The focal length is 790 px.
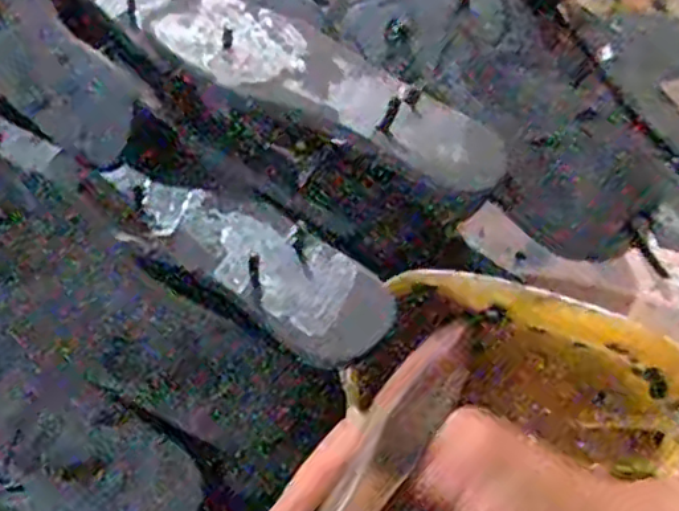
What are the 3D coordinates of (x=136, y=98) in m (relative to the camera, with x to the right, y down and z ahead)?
(-0.138, -0.107, 0.536)

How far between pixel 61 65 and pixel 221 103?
11.8cm

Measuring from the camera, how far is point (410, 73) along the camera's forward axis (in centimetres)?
56.0

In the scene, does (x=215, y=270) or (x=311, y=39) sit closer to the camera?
(x=215, y=270)

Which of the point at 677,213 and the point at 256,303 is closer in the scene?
the point at 256,303

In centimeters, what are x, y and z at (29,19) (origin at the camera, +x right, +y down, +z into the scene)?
(-22.4, -17.1, 56.4)

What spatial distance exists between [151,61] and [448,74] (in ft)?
0.690

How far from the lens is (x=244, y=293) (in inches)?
19.09

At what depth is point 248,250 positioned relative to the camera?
50.3cm

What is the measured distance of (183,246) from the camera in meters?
0.508

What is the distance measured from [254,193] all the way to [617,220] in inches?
10.29

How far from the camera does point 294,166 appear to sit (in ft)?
1.720

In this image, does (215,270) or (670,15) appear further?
(670,15)

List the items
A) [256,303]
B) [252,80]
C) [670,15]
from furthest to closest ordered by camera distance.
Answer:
[670,15] > [252,80] > [256,303]

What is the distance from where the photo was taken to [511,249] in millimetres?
583

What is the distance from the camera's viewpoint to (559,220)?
1.896ft

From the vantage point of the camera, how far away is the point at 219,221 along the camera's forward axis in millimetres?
516

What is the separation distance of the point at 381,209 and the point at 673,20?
0.390 m

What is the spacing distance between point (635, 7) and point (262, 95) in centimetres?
39.1

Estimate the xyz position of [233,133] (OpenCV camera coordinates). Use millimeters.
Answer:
(-71, -83, 532)

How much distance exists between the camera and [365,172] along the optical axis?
51.8 centimetres

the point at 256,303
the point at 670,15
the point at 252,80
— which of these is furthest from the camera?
the point at 670,15

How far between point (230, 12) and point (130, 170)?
0.448 ft
